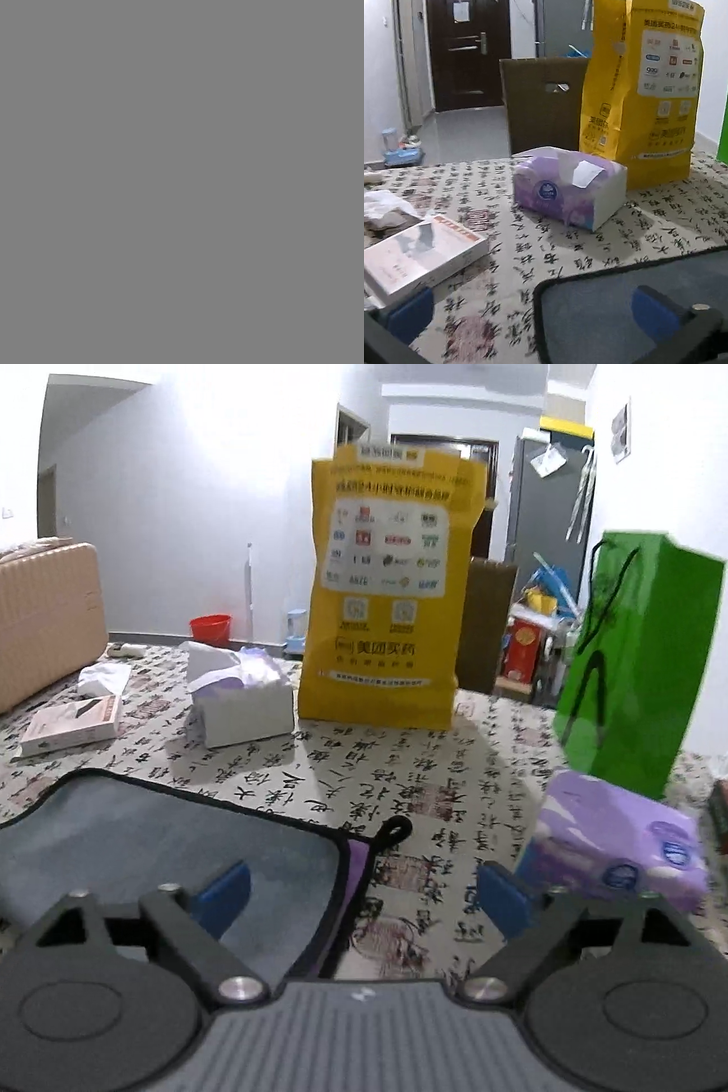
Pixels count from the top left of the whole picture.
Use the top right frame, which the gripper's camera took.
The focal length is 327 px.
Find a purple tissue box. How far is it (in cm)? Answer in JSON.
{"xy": [569, 187], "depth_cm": 39.4}
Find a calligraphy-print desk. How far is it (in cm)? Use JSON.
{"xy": [493, 310], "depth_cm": 29.9}
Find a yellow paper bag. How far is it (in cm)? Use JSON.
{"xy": [646, 92], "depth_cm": 41.6}
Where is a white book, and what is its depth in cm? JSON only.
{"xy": [419, 258], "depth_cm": 33.3}
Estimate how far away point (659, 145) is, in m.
0.47
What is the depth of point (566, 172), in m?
0.40
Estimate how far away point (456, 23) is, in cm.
390.5
